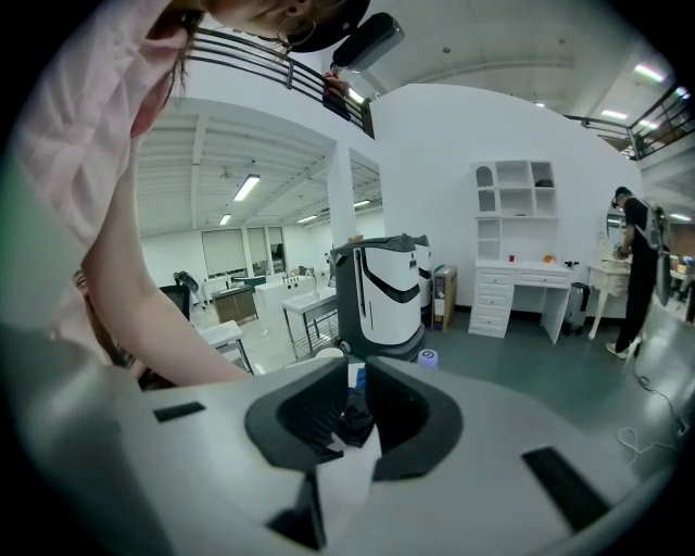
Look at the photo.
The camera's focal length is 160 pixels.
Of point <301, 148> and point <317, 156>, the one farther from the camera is point <317, 156>.
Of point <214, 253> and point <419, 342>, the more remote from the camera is point <214, 253>.
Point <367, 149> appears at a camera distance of two hundred nine centimetres.
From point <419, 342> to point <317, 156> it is two hundred ninety-three centimetres.
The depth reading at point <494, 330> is one hundred thirty-two centimetres.
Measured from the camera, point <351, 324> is one hundred forty-one centimetres away.
